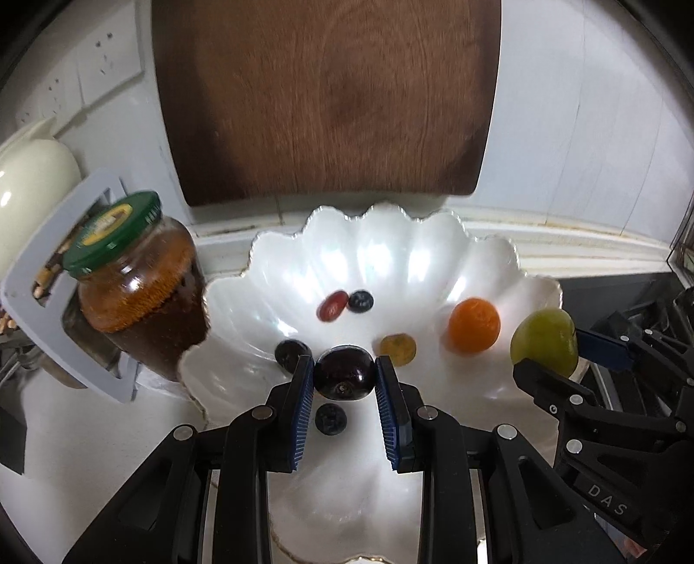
Q: Give me the depth of the small orange at (473, 323). Use centimetres. Answer in JSON.
A: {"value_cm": 19.2}
Q: What's the camera depth reading for the dark purple plum at (344, 372)? Use centimetres. Answer in JSON.
A: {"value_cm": 11.1}
Q: i need the depth for the yellow grape at (397, 348)
Use centimetres. Answer in JSON.
A: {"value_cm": 19.4}
Q: Is the dark wooden cutting board at (329, 100) out past 9.7 cm from the camera? Answer in JSON.
A: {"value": true}
Q: Could you estimate how far the red grape at (333, 306) is from the camera? Use centimetres. Answer in JSON.
A: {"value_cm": 22.9}
Q: From where this photo was taken, how far away is the surface at (166, 403)? Use centimetres. Answer in JSON.
A: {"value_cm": 18.6}
Q: what is distance of the surface at (547, 166) to the camera
Use centimetres. Answer in JSON.
A: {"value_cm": 21.7}
Q: Can you tell me which is farther away, the surface at (544, 192) or the surface at (359, 129)? Answer in JSON.
A: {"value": "surface at (544, 192)"}
